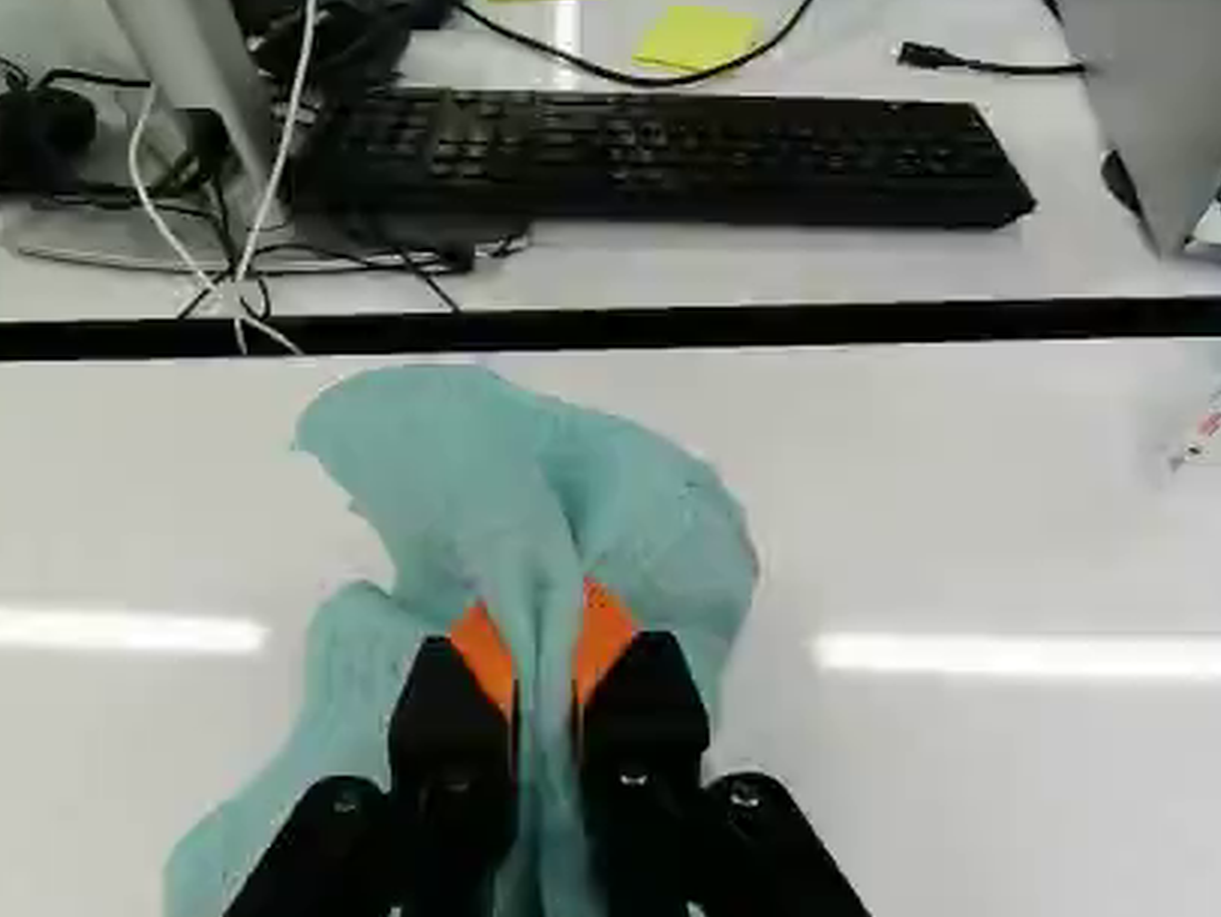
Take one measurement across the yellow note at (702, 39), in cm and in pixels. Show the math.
Physical size ≈ 7.8 cm
Edge pixels: (649, 29), (747, 48)
Apparent size = √((747 − 649)² + (48 − 29)²) = 100 px
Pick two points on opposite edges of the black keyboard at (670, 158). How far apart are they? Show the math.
Physical size ≈ 42.4 cm
Edge pixels: (308, 148), (1012, 168)
Apparent size = √((1012 − 308)² + (168 − 148)²) = 704 px
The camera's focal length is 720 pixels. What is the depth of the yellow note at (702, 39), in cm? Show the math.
Depth = focal length × physical size ÷ apparent size = 720 × 7.8 ÷ 100 = 56.2 cm
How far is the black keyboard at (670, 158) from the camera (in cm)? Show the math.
Depth = focal length × physical size ÷ apparent size = 720 × 42.4 ÷ 704 = 43.4 cm
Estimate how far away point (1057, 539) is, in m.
0.324
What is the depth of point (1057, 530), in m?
0.326
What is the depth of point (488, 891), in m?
0.115
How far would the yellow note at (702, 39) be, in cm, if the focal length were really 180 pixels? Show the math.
Depth = focal length × physical size ÷ apparent size = 180 × 7.8 ÷ 100 = 14.0 cm
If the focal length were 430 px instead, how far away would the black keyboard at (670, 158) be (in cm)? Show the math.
Depth = focal length × physical size ÷ apparent size = 430 × 42.4 ÷ 704 = 25.9 cm
